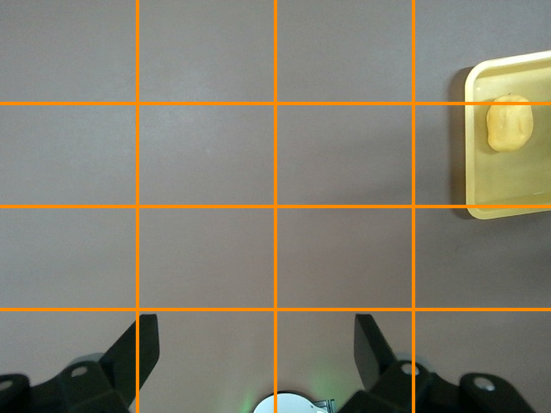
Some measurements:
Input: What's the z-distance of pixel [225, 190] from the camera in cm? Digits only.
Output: 60.1
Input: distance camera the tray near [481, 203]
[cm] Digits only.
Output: 59.4
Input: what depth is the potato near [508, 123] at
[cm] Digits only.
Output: 53.0
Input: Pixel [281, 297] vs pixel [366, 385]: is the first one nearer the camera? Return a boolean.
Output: false
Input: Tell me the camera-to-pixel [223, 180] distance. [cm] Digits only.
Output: 59.7
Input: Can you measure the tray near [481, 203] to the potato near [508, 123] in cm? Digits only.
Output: 14.2
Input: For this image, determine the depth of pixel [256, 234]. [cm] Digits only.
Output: 62.0
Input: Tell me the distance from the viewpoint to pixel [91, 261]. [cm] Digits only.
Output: 64.0
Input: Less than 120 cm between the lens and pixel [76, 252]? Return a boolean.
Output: true
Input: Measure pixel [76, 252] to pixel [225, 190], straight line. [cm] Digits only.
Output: 31.7
